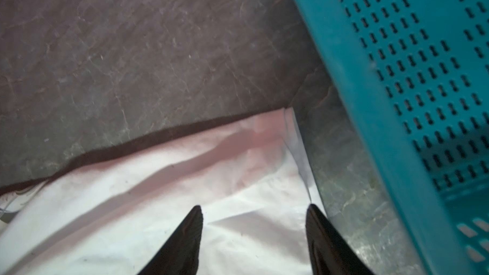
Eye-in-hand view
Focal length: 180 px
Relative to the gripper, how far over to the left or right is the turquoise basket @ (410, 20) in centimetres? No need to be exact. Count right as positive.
13

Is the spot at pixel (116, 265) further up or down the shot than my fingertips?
down

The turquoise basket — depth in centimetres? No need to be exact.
15

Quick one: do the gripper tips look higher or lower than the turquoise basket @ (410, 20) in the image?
lower

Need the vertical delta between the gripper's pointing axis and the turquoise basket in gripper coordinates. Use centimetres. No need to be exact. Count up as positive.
8

